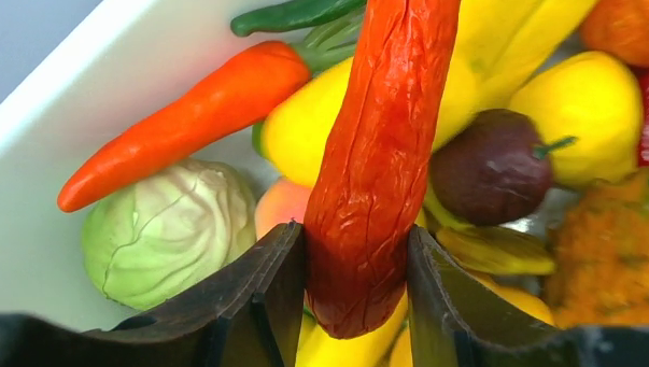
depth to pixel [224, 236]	0.262 m
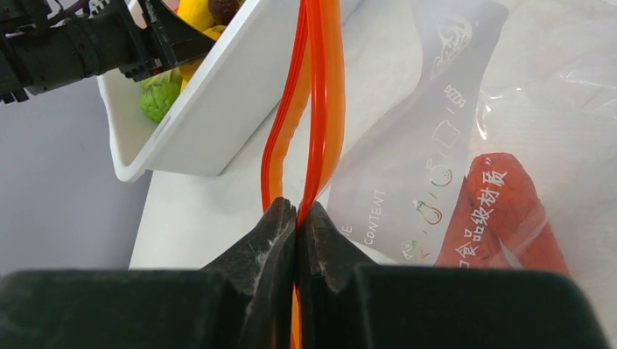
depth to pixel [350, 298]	0.043 m
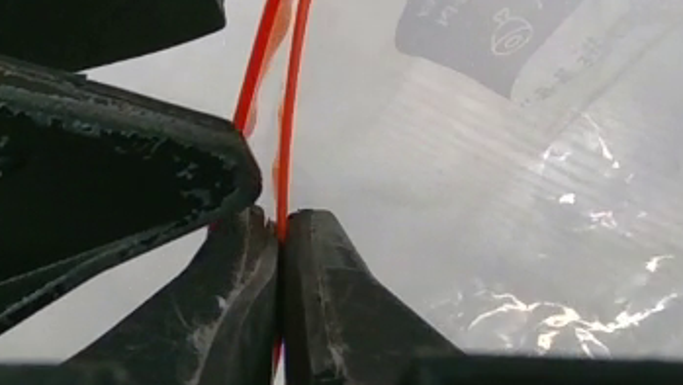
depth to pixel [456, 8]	0.338 m
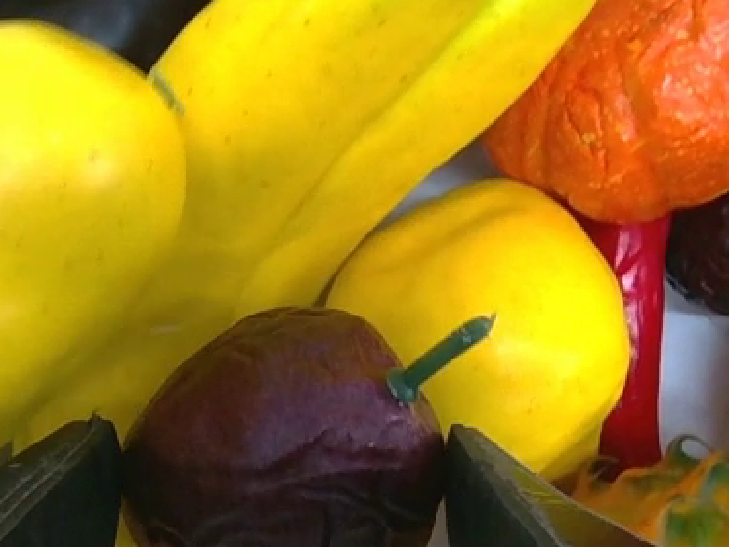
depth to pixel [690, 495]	0.167 m
